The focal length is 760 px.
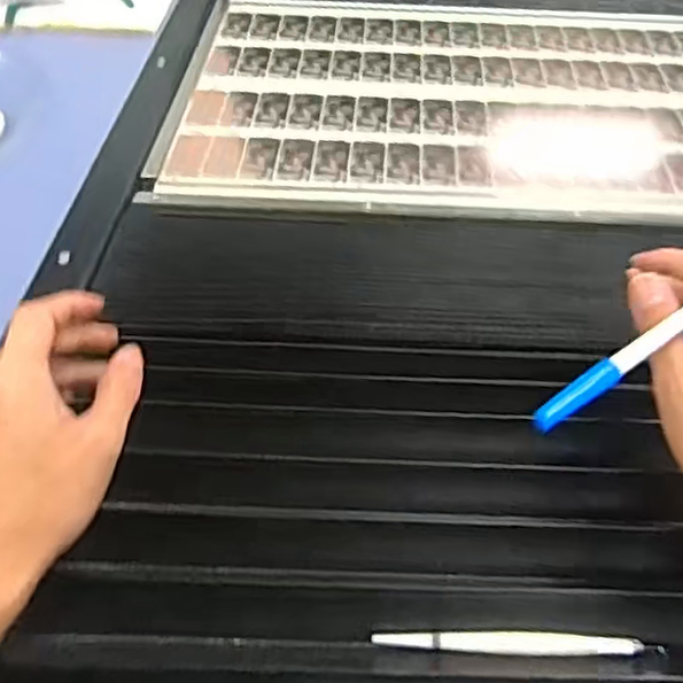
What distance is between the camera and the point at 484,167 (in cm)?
62.4

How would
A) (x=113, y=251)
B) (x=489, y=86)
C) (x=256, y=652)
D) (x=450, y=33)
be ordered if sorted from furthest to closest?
1. (x=450, y=33)
2. (x=489, y=86)
3. (x=113, y=251)
4. (x=256, y=652)

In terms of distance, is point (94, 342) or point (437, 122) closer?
point (94, 342)

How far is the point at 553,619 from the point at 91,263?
0.391 metres

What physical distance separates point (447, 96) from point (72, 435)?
47.9cm

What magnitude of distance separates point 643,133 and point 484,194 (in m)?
0.180

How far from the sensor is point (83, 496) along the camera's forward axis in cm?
37.9

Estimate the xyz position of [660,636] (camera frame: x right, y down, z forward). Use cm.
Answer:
(16.6, 15.0, 39.5)

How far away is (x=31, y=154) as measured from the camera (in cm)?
66.9

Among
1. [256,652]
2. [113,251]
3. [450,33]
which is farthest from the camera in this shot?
[450,33]

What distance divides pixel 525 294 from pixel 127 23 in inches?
21.13

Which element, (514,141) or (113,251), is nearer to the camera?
(113,251)

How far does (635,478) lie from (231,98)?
494 mm

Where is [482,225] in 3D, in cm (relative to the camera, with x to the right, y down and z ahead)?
(11.2, -9.2, 58.0)

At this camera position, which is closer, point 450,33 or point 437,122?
point 437,122

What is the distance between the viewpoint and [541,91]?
2.292 ft

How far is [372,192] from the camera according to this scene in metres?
0.607

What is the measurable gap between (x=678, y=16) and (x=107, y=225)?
2.145 ft

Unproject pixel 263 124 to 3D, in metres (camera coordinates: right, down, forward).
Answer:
(-0.069, -0.197, 0.675)

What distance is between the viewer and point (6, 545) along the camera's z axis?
1.168 ft

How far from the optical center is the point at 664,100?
680 mm

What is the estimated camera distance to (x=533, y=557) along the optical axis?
17.12 inches

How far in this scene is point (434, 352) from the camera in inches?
19.98
